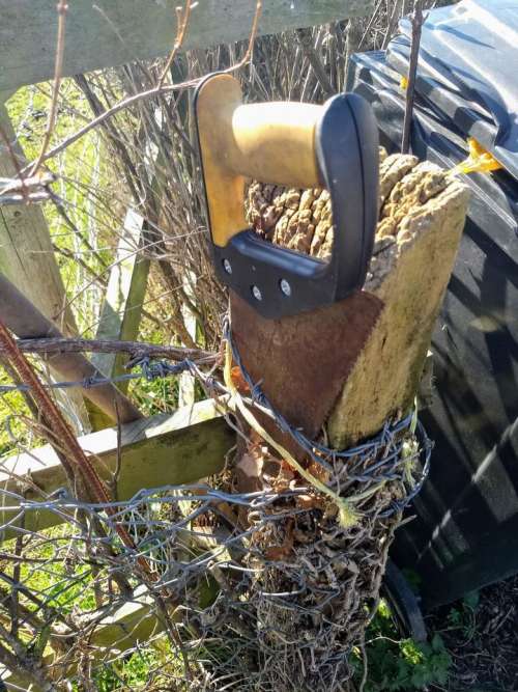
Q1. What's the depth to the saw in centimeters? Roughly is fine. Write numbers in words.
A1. Seventy centimetres.

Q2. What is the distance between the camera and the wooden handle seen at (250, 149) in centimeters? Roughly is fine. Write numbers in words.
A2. Sixty-six centimetres.

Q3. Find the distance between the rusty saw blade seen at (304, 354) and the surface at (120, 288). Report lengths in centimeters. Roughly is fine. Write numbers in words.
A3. Seventy-three centimetres.

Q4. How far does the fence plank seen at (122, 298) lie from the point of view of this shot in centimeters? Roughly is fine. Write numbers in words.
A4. One hundred forty-one centimetres.

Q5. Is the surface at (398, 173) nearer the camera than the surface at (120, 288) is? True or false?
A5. True.

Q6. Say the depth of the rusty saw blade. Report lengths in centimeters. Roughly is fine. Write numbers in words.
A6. Seventy-five centimetres.

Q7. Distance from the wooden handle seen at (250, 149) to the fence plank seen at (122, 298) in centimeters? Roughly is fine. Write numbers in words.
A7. Seventy-eight centimetres.

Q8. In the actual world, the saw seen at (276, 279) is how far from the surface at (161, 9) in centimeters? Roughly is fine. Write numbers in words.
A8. Sixty-three centimetres.

